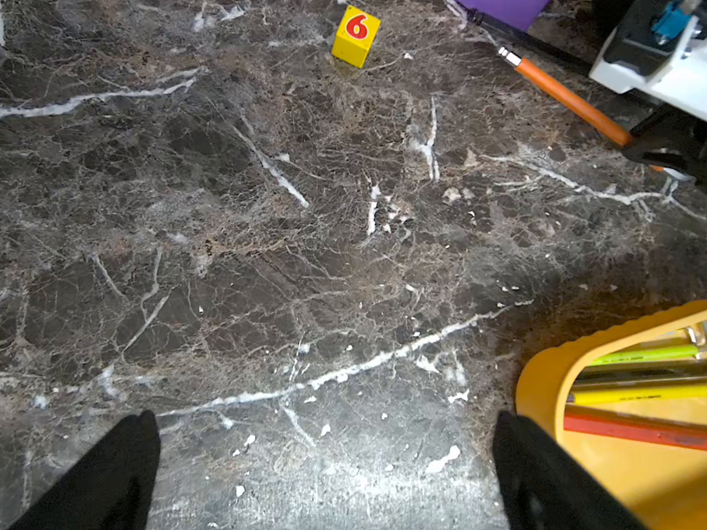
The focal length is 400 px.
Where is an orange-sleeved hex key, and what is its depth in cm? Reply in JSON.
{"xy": [564, 97], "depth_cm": 34.2}
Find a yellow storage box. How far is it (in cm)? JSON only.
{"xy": [532, 392], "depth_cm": 28.4}
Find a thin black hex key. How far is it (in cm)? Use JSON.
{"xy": [532, 41], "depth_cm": 36.8}
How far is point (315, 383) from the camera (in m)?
0.293
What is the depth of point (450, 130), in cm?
34.7
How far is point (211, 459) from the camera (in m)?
0.274
